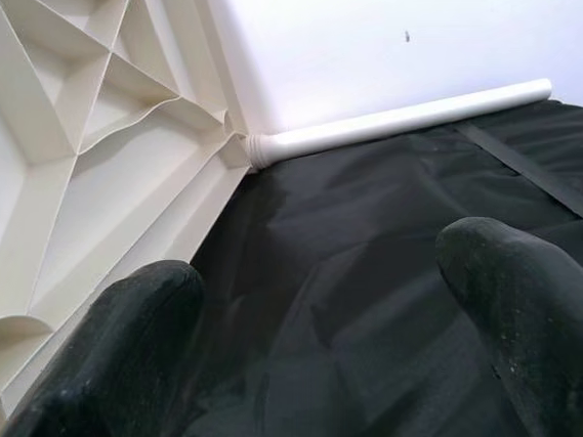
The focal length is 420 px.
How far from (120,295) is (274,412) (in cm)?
19.9

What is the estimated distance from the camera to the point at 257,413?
248 millimetres

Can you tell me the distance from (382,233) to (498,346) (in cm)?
32.7

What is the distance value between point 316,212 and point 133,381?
40.8cm

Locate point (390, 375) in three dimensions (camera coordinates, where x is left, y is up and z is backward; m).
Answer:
(-0.061, -0.096, -0.255)

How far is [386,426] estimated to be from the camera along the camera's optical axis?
22.5cm

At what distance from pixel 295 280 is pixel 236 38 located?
0.37 metres

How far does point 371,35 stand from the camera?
0.56 m

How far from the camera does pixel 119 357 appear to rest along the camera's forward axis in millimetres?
65

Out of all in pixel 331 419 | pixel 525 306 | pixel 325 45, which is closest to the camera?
pixel 525 306

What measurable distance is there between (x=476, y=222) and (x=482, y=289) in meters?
0.02

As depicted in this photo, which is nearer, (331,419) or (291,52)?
(331,419)

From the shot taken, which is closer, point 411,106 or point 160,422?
point 160,422

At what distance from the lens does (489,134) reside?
560mm

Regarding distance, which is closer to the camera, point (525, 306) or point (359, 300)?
point (525, 306)

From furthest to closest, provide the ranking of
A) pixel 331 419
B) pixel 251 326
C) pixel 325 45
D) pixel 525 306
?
1. pixel 325 45
2. pixel 251 326
3. pixel 331 419
4. pixel 525 306

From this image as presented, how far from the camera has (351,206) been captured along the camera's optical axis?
0.47 metres

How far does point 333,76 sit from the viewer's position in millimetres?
581

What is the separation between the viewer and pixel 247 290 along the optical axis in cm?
37.0

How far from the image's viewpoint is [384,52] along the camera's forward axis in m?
0.57

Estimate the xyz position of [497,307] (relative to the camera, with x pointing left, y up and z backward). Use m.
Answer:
(-0.039, -0.017, -0.078)

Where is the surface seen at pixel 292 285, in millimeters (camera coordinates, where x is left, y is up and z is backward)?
(-1, -58, -362)

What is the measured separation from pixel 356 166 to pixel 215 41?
0.808 feet
